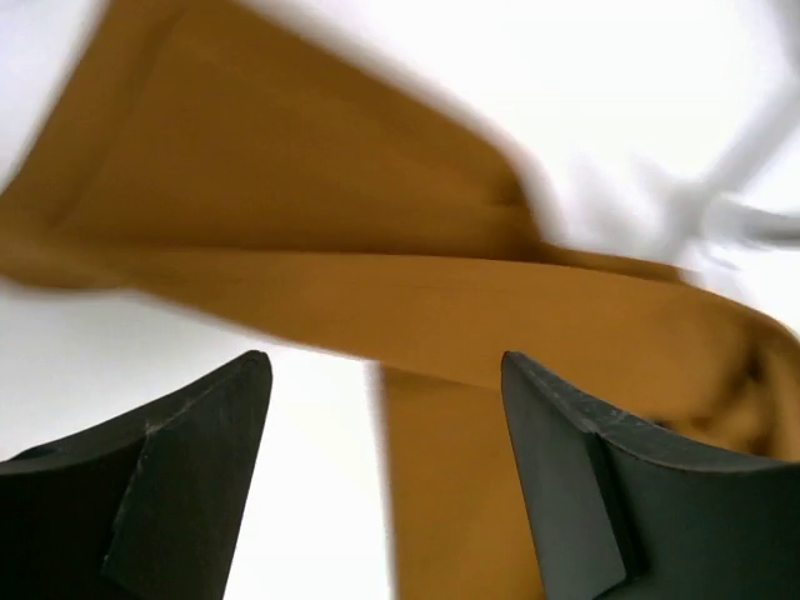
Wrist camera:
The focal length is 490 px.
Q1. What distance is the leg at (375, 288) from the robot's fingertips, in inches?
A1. 6 inches

